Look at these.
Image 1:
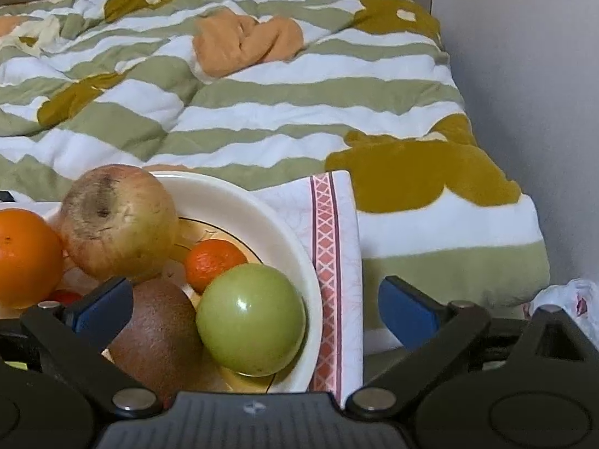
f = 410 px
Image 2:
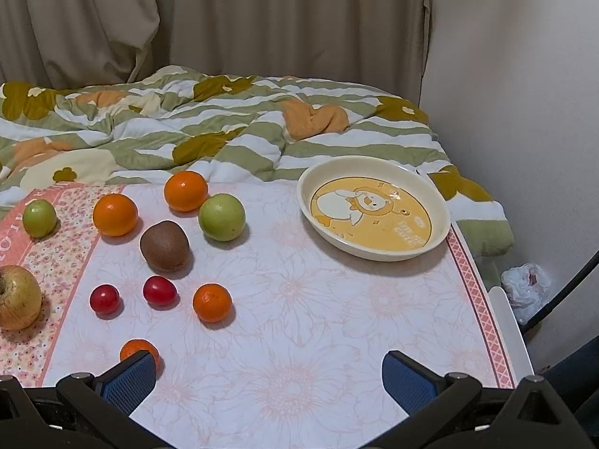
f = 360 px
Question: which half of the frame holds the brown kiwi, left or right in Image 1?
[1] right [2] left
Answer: [2]

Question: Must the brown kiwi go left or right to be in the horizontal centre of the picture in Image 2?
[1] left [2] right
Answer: [2]

